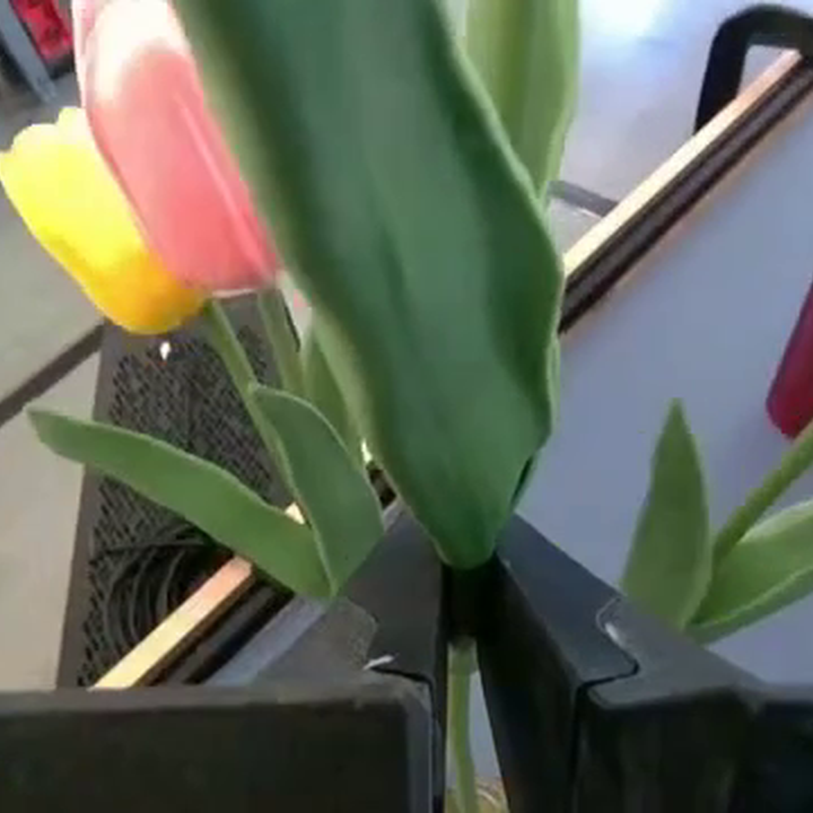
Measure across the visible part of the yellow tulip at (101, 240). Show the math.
True span ≈ 4.6 cm
Opposite edges: (27, 130), (163, 330)
Apparent span = √((163 - 27)² + (330 - 130)²) = 242 px
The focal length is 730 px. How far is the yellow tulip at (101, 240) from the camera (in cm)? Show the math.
Depth = focal length × true span / apparent span = 730 × 4.6 / 242 = 13.9 cm
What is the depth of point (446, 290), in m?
0.076
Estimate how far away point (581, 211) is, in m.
1.798
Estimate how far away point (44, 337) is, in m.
1.824
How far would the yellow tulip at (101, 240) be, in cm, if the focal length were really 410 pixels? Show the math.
Depth = focal length × true span / apparent span = 410 × 4.6 / 242 = 7.8 cm
